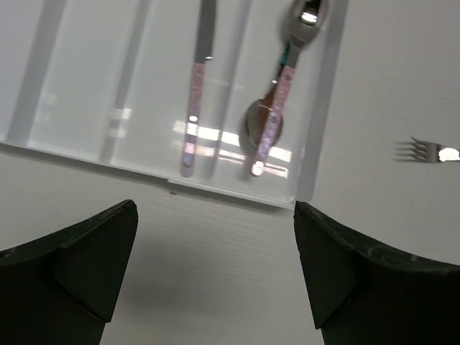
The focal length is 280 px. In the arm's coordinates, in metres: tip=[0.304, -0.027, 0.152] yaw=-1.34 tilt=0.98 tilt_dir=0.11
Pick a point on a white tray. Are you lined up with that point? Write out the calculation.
White tray: pixel (95, 83)
Spot straight below the gripper: (196, 203)
Offset right in the picture ~ -0.102 m
Offset up in the picture ~ 0.121 m
Picture right, in the arm's axes = (cos(yaw), sin(yaw)) = (cos(-1.34), sin(-1.34)) = (0.229, -0.973)
Picture up, in the arm's axes = (-sin(yaw), cos(yaw)) = (0.973, 0.229)
Move = offset right * picture right + offset up * picture up = -0.102 * (0.229, -0.973) + 0.121 * (0.973, 0.229) = (0.094, 0.127) m
New position = tip + move = (0.304, -0.027) + (0.094, 0.127) = (0.398, 0.100) m
Distance to move = sqrt(0.094**2 + 0.127**2) = 0.158 m
Lined up (within 0.02 m)? 0.158 >= 0.02, so no
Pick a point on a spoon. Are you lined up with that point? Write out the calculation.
Spoon: pixel (307, 14)
Spot straight below the gripper: (196, 203)
Offset right in the picture ~ 0.106 m
Offset up in the picture ~ 0.189 m
Picture right, in the arm's axes = (cos(yaw), sin(yaw)) = (cos(-1.34), sin(-1.34)) = (0.229, -0.973)
Picture up, in the arm's axes = (-sin(yaw), cos(yaw)) = (0.973, 0.229)
Move = offset right * picture right + offset up * picture up = 0.106 * (0.229, -0.973) + 0.189 * (0.973, 0.229) = (0.208, -0.060) m
New position = tip + move = (0.304, -0.027) + (0.208, -0.060) = (0.512, -0.087) m
Distance to move = sqrt(0.208**2 + (-0.060)**2) = 0.216 m
Lined up (within 0.02 m)? 0.216 >= 0.02, so no
